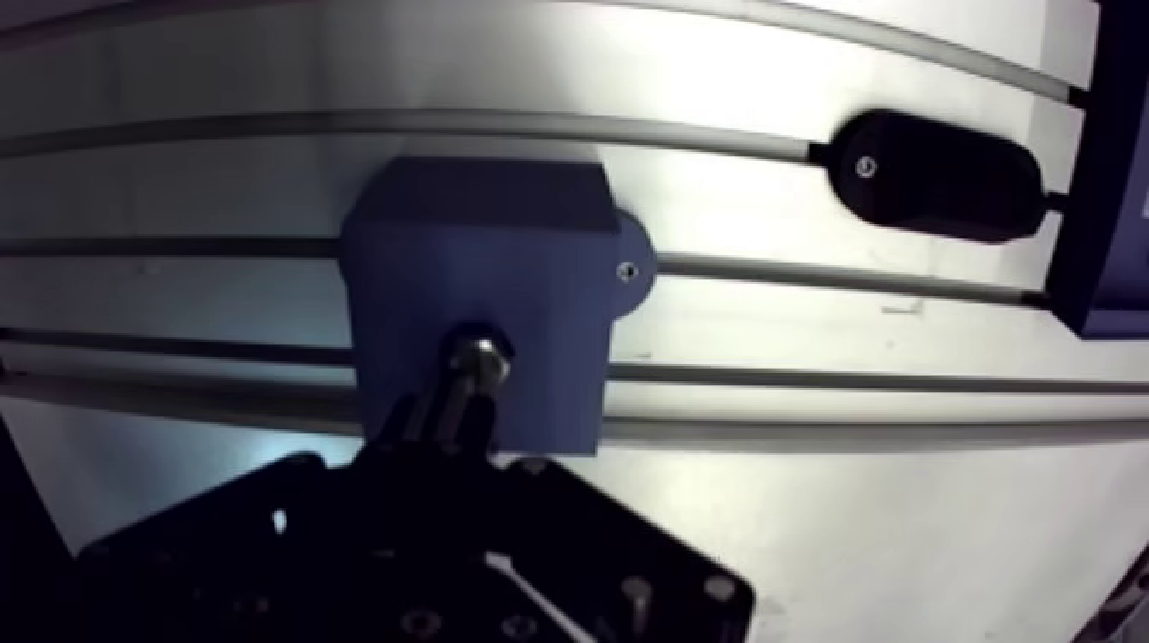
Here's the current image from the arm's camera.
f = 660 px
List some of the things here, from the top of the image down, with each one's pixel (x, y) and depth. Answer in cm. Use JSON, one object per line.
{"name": "black plastic part", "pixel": [891, 168], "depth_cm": 21.3}
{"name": "black plastic part", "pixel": [395, 542], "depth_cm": 10.3}

